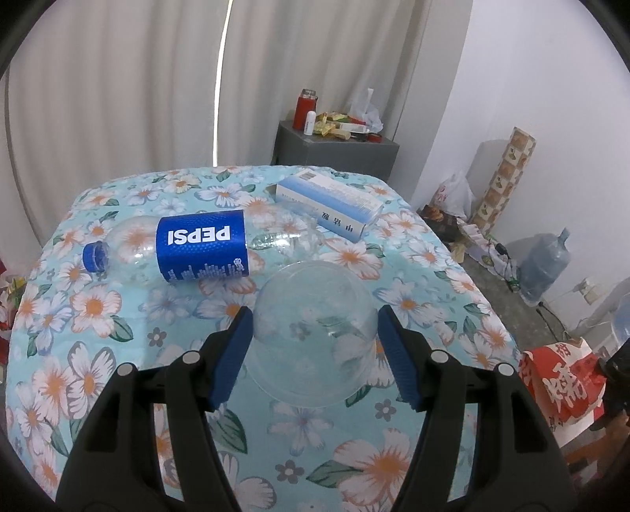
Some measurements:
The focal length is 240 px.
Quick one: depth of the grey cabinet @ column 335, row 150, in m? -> ~0.934 metres.
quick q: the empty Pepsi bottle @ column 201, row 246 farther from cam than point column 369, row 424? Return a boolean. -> True
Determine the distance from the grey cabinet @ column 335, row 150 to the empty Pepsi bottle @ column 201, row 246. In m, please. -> ~0.877 metres.
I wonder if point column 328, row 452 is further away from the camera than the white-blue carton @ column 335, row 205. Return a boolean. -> False
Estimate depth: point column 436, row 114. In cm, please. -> ~99.5 centimetres.
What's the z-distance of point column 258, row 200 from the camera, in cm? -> ~32.9 centimetres.
